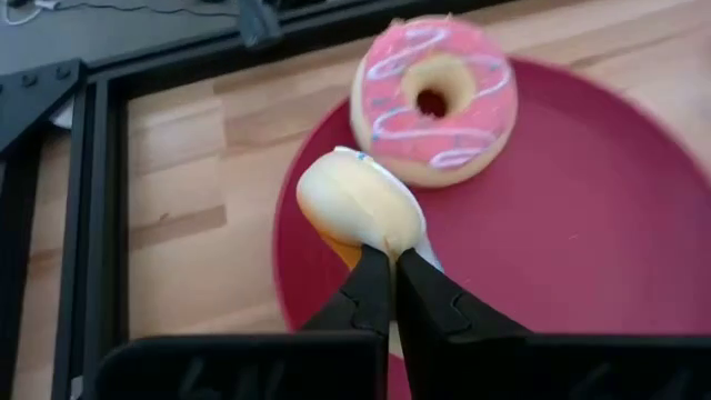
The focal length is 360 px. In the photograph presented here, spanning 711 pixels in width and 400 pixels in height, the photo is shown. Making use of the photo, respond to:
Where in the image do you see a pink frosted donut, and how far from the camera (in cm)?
(436, 97), 18.1 cm

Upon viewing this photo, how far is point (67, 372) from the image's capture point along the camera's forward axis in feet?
0.49

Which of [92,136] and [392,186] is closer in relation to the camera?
[392,186]

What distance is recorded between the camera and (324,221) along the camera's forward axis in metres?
0.11

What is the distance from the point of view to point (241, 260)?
187 millimetres

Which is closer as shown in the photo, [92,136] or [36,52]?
[92,136]

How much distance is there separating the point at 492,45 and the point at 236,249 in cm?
16.3

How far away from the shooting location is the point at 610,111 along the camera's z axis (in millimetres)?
183

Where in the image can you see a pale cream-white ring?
[358, 205]

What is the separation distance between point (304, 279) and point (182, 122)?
0.14 meters

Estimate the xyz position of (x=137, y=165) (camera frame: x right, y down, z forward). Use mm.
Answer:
(-133, -23, 215)

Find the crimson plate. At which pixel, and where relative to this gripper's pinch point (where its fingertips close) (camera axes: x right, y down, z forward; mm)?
(577, 256), offset (95, 6, 62)

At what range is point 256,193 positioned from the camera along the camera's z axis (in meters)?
0.20

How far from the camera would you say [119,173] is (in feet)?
0.67

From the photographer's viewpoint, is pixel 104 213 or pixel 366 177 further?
pixel 104 213

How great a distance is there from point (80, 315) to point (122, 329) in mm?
19

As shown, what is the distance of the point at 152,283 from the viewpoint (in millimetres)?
185

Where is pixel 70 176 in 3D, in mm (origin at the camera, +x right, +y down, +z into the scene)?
(-153, -15, 189)

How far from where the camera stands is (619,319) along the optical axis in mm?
159

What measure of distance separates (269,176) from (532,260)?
145 mm
